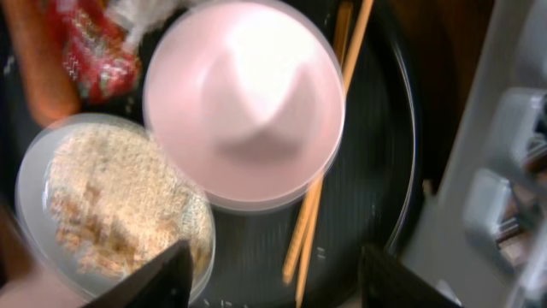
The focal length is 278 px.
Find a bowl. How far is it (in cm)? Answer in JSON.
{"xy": [243, 102], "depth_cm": 21.2}
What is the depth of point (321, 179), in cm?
21.5
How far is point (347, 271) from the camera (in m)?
0.236
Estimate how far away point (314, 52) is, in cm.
16.2
